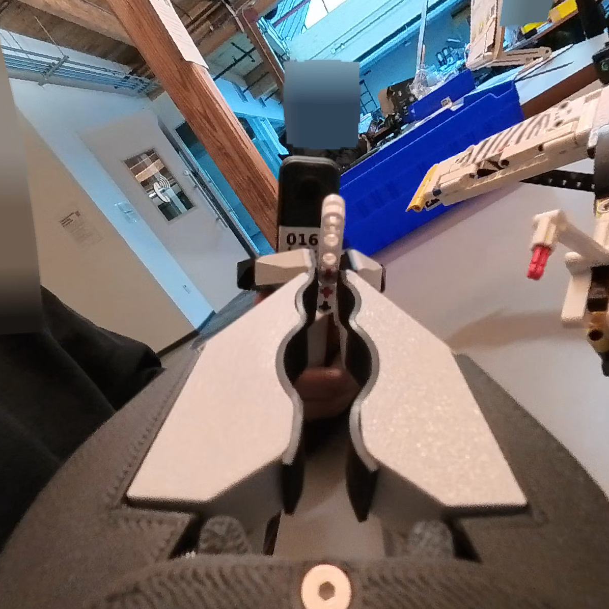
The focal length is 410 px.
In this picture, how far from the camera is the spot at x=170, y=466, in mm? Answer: I'd say 70 millimetres.
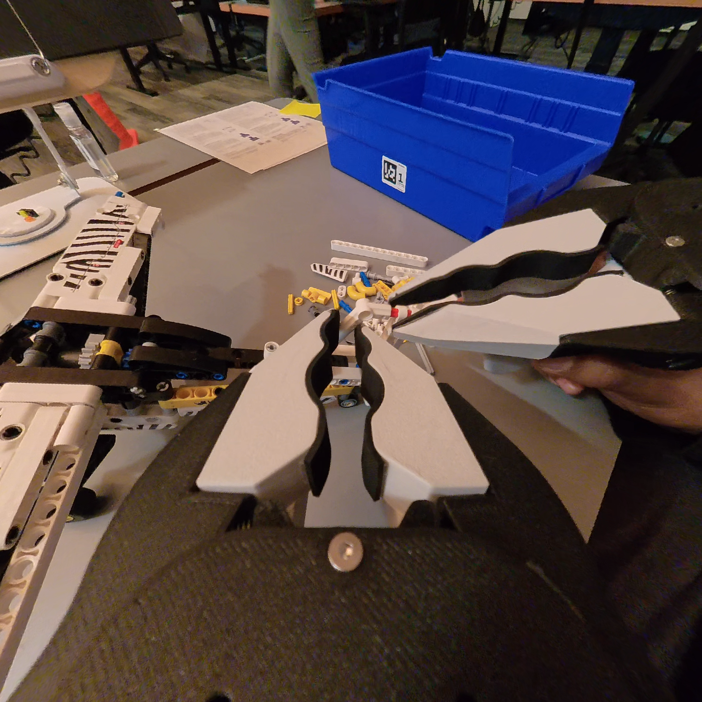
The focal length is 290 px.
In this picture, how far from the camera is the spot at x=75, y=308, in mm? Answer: I'd say 139 millimetres.
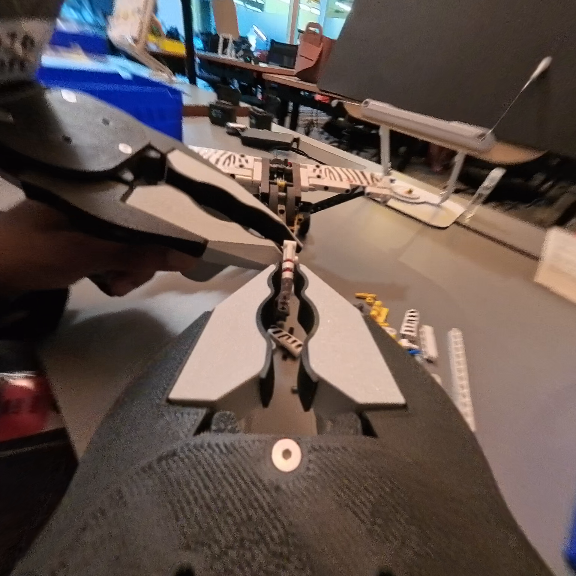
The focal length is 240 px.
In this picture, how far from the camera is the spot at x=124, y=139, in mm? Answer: I'd say 128 millimetres.
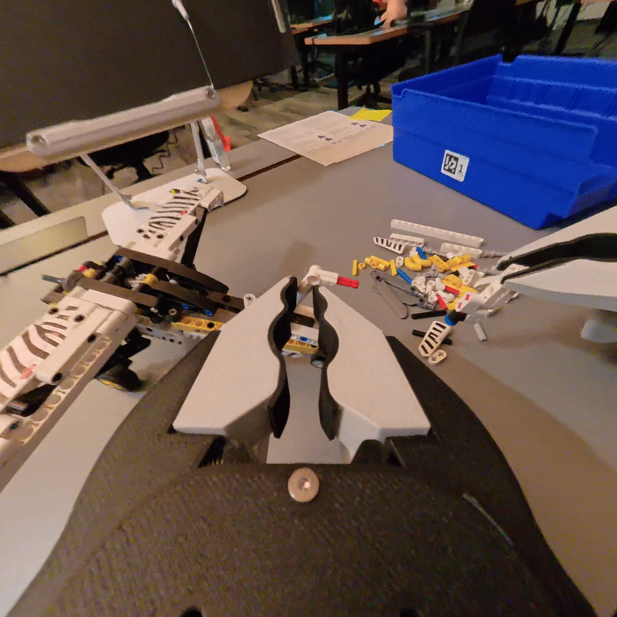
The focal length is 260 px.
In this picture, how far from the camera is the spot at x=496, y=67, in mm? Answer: I'd say 421 millimetres.
